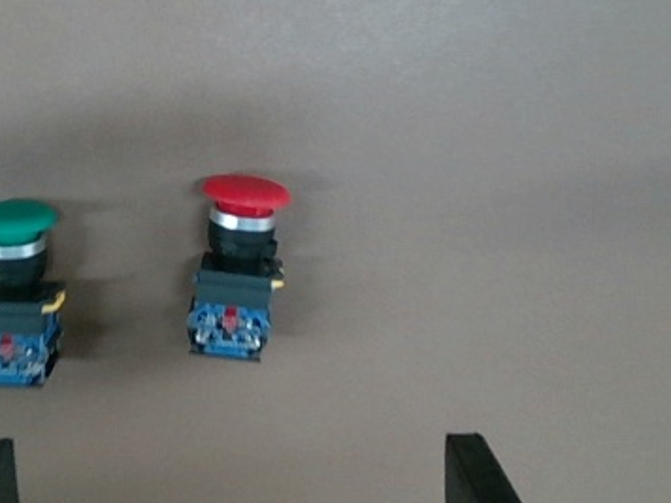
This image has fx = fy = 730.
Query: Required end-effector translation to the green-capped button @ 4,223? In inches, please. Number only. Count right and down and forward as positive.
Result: -4.1, -1.0, +6.0
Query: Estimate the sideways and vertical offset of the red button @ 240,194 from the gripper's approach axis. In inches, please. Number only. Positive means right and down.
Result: -0.2, -1.5
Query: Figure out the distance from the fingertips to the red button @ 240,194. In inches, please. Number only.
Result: 6.3
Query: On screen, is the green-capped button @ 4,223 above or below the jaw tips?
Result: above
